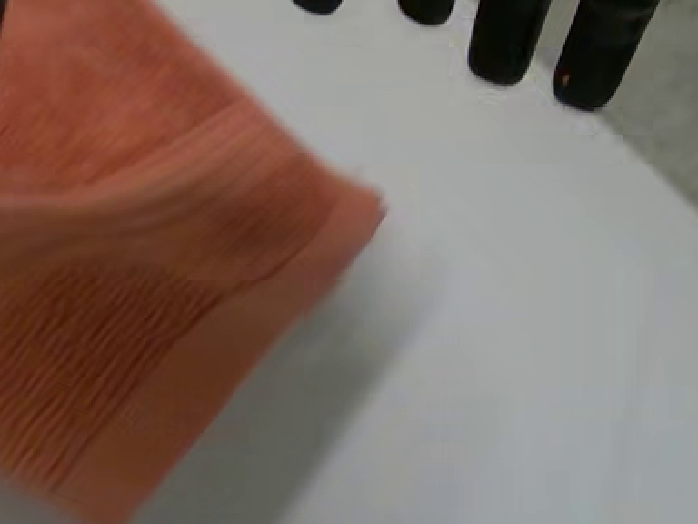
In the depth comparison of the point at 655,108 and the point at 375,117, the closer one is the point at 375,117.
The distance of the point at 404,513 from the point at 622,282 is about 0.265 m.
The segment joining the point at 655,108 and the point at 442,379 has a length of 0.466 m.
